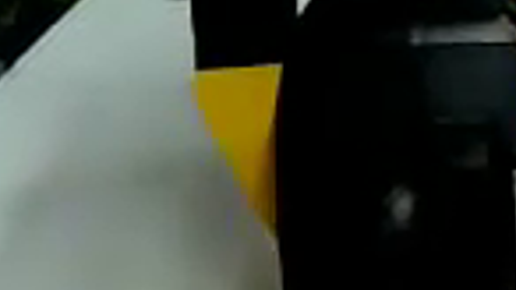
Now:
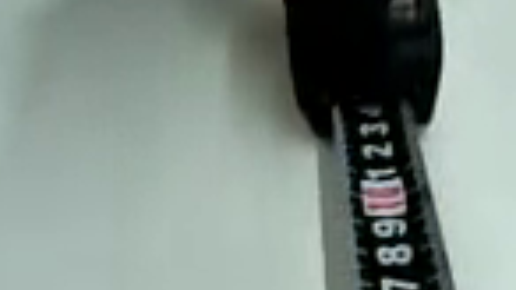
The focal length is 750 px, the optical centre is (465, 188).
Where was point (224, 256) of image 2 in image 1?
out of view
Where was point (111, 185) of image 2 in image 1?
out of view
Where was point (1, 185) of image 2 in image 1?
out of view
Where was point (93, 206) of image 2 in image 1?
out of view
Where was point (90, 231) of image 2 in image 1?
out of view
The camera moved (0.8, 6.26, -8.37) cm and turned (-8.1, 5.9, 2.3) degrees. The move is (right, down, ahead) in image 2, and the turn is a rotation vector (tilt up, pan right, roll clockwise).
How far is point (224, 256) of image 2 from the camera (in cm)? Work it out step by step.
Same point in image 1: out of view, so can't triangulate
Estimated depth ≈ 18.9 cm
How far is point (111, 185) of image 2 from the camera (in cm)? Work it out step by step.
Same point in image 1: out of view, so can't triangulate
Estimated depth ≈ 21.0 cm
